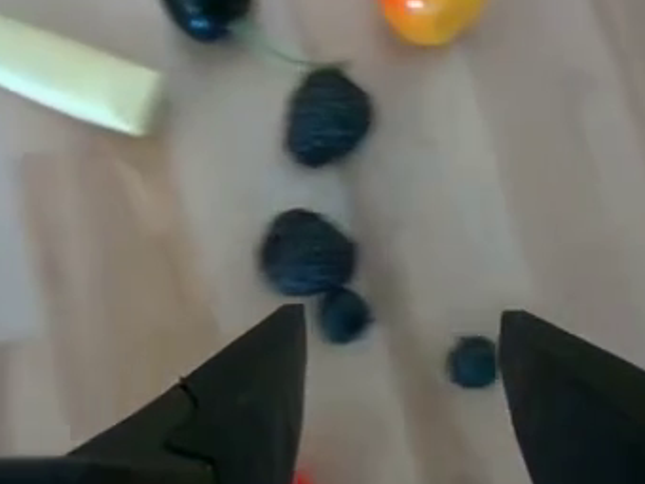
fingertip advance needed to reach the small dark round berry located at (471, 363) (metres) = 0.049
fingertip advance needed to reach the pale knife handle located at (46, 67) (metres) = 0.069
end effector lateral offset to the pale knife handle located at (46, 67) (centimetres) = left 9.0
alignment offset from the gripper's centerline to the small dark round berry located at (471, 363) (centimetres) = right 2.3 and down 3.8
